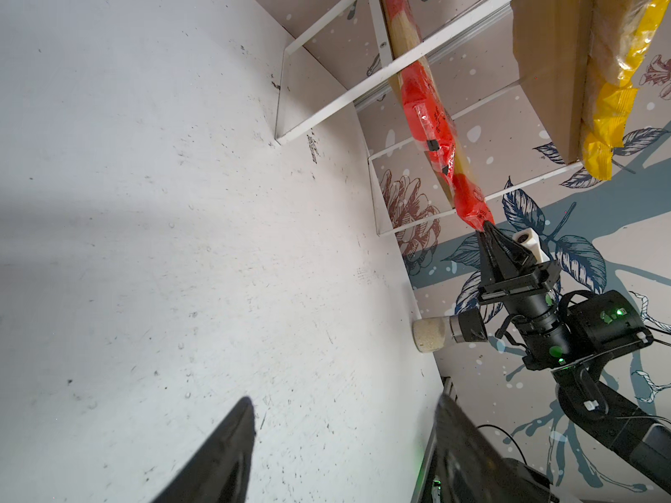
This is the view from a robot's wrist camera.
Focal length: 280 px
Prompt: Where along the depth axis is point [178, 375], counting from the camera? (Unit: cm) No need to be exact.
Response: Approximately 18 cm

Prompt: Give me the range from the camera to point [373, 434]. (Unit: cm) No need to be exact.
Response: Approximately 35 cm

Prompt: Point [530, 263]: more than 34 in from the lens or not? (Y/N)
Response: N

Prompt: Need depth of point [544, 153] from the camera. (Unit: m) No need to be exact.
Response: Approximately 0.58 m

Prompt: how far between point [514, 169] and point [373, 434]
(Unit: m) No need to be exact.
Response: Approximately 0.57 m

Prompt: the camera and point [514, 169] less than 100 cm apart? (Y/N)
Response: Y

